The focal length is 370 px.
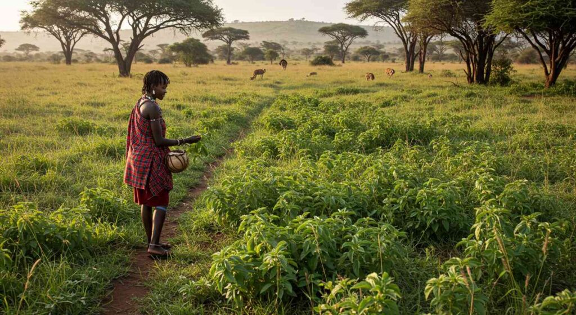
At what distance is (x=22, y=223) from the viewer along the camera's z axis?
3.40 meters

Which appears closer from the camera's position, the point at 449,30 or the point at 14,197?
the point at 14,197

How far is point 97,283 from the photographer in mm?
3357

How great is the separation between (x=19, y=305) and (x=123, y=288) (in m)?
0.87

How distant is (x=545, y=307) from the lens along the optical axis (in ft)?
8.98

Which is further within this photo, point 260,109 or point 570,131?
point 260,109

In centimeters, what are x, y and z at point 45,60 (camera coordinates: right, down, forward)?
(-4152, -1659, 6362)

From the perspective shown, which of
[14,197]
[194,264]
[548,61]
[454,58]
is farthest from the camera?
[454,58]

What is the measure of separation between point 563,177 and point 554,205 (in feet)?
6.43

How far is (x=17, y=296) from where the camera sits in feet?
9.96

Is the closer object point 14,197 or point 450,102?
point 14,197

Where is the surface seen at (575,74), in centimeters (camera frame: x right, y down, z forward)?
(1931, -559, 2491)

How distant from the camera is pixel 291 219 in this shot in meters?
3.70

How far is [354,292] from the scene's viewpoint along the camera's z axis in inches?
97.0

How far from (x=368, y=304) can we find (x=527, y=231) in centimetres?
171

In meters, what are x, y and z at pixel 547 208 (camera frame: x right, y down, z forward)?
(2.99, 0.58, 4.27)

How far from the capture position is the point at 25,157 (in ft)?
20.4

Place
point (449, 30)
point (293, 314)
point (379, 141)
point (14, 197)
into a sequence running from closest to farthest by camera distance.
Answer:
point (293, 314), point (14, 197), point (379, 141), point (449, 30)

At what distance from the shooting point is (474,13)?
57.0 feet

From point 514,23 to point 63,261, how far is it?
15.2 metres

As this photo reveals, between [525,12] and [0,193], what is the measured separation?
52.6 feet

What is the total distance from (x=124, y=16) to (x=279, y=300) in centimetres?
2740

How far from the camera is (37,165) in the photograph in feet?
20.3
